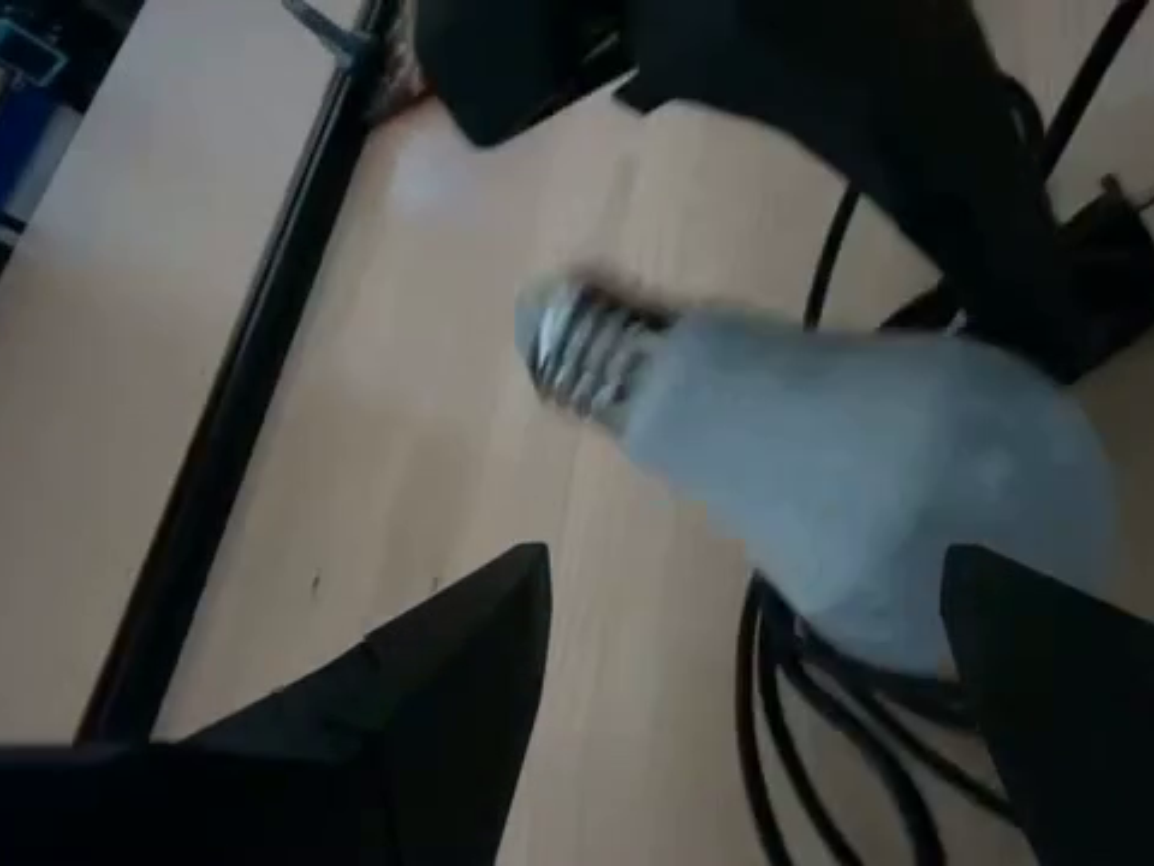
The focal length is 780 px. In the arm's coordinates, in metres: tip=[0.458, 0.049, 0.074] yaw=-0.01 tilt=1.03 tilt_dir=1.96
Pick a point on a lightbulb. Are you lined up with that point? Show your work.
Lightbulb: pixel (869, 448)
Where the gripper would land if lowered vertically: (847, 640)
Offset right in the picture: about 0.016 m
Offset up in the picture: about 0.023 m
Picture right, in the arm's axes = (cos(yaw), sin(yaw)) = (cos(-0.01), sin(-0.01)) = (1.000, -0.010)
Picture up, in the arm's axes = (-sin(yaw), cos(yaw)) = (0.010, 1.000)
Move = offset right * picture right + offset up * picture up = 0.016 * (1.000, -0.010) + 0.023 * (0.010, 1.000) = (0.016, 0.023) m
Goal = tip + move = (0.458, 0.049) + (0.016, 0.023) = (0.474, 0.072) m
Distance to move = sqrt(0.016^2 + 0.023^2) = 0.028 m
Lined up (within 0.02 m)? 0.028 >= 0.02, so no
